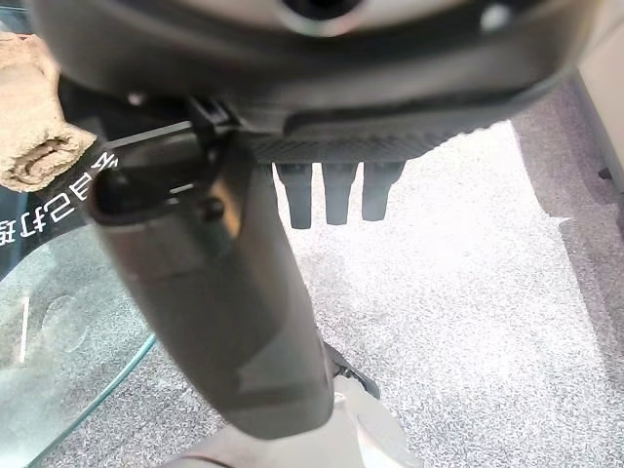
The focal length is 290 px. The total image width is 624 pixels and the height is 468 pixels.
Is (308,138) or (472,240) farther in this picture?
(472,240)

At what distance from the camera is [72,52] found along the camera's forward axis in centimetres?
4.3

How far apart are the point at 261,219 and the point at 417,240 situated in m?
0.598

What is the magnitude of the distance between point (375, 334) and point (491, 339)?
215 millimetres

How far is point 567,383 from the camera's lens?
526mm

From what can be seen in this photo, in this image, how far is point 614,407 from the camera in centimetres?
51.0

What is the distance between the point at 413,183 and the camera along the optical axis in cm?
65.5

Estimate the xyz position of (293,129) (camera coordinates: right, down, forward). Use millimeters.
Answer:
(-3, -22, 56)

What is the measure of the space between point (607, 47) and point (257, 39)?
72.0cm

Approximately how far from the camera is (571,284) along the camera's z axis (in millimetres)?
576

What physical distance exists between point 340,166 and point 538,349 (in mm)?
648

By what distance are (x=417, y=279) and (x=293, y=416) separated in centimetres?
54.8

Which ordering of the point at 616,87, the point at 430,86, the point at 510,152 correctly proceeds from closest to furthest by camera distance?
1. the point at 430,86
2. the point at 616,87
3. the point at 510,152

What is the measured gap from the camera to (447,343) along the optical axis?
554mm

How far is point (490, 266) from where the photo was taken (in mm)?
593

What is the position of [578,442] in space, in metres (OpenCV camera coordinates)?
(0.462, 0.343, 0.498)

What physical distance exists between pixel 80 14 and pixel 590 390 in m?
0.776

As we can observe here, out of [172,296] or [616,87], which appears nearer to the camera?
[172,296]

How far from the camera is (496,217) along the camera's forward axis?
0.623m

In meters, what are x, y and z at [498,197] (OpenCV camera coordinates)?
(0.405, -0.101, 0.637)

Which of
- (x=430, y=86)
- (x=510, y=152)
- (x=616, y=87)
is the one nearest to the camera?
(x=430, y=86)

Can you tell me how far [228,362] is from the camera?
70mm

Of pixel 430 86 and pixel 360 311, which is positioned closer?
pixel 430 86
